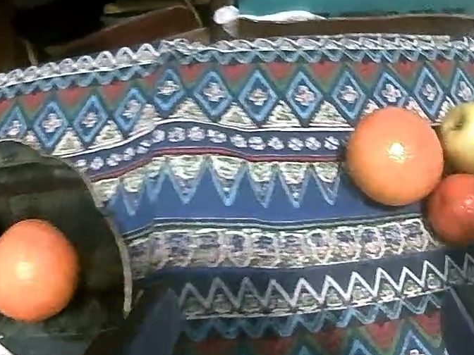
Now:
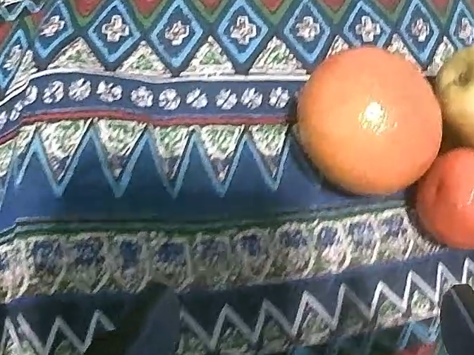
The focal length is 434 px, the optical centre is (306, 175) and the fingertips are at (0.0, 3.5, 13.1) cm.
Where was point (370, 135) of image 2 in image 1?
[394, 168]
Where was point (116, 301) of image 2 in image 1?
[230, 272]
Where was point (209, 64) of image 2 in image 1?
[282, 119]
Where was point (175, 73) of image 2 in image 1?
[259, 125]
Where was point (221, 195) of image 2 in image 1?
[296, 207]
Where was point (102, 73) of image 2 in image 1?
[210, 123]
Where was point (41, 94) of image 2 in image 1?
[167, 135]
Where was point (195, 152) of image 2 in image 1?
[277, 179]
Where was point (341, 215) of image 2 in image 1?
[377, 222]
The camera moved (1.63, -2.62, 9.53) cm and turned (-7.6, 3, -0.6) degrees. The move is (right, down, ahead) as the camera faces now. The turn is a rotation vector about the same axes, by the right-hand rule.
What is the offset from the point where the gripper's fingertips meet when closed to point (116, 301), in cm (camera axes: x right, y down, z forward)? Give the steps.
Same point in image 1: (230, 272)
Lens distortion: too large to triangulate
Estimated depth: about 15.4 cm
Right of the camera: about -7.5 cm
Down from the camera: about 5.0 cm
Offset = (right, down, depth) - fingertips = (-7.5, 5.0, 15.4) - (0.0, 3.5, 13.1) = (-7.5, 1.5, 2.3) cm
If I closed now, would that point be between the fingertips? no
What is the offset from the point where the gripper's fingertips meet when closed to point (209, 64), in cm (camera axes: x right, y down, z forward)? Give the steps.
Same point in image 1: (282, 119)
Lens distortion: too large to triangulate
Estimated depth: about 21.4 cm
Right of the camera: about -5.0 cm
Down from the camera: about -5.7 cm
Offset = (right, down, depth) - fingertips = (-5.0, -5.7, 21.4) - (0.0, 3.5, 13.1) = (-5.0, -9.2, 8.3) cm
If I closed now, would that point be between the fingertips? no
